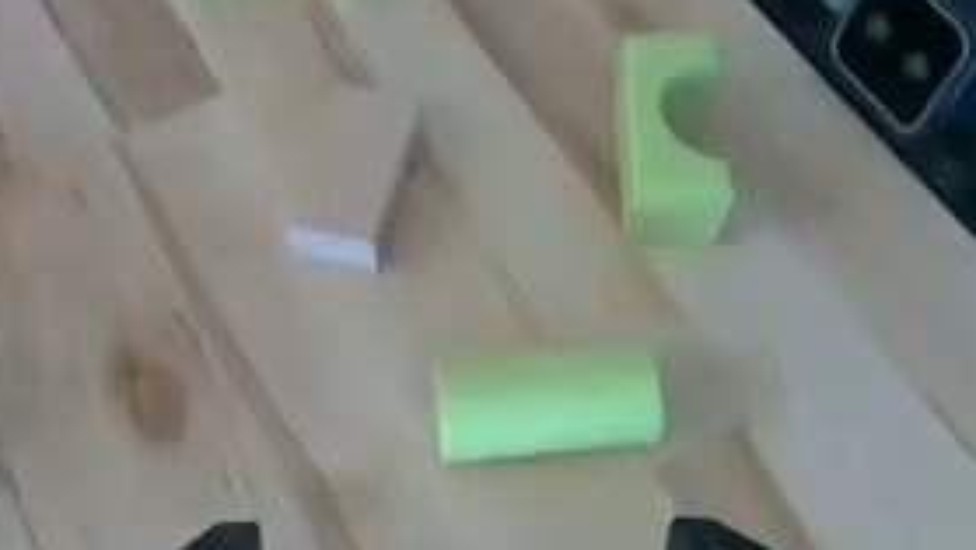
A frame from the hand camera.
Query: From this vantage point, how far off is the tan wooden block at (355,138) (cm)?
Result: 37.0 centimetres
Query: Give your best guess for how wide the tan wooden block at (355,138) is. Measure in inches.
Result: 1.3 inches
